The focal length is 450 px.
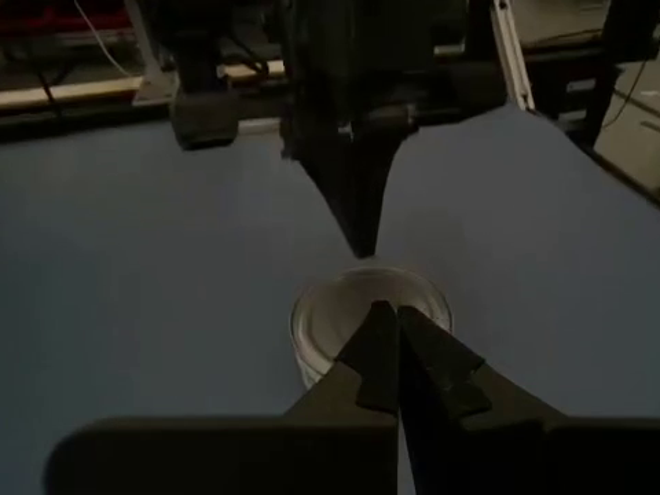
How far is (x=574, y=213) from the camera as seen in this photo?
34.3 cm

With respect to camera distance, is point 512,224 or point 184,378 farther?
point 512,224

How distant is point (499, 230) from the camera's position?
33.6 centimetres

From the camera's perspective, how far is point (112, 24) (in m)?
3.162

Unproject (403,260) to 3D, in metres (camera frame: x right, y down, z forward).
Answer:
(0.053, 0.009, 0.319)

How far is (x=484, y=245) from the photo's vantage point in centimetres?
32.3

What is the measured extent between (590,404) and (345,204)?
0.171 metres

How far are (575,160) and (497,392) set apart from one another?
41.6 centimetres

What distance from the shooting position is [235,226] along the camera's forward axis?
0.369 metres

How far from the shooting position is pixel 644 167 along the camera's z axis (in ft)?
6.694

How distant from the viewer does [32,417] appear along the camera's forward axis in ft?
0.811

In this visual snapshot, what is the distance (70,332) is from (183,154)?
0.238m

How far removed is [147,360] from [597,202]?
354mm

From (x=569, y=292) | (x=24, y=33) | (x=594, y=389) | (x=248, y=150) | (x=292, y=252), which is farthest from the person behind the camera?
(x=24, y=33)

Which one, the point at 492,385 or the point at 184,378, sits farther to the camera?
the point at 184,378

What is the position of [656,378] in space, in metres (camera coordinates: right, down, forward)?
(0.177, 0.071, 0.225)

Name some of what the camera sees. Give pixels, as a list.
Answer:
- tin (334, 315)

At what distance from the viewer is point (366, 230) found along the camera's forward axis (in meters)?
0.270
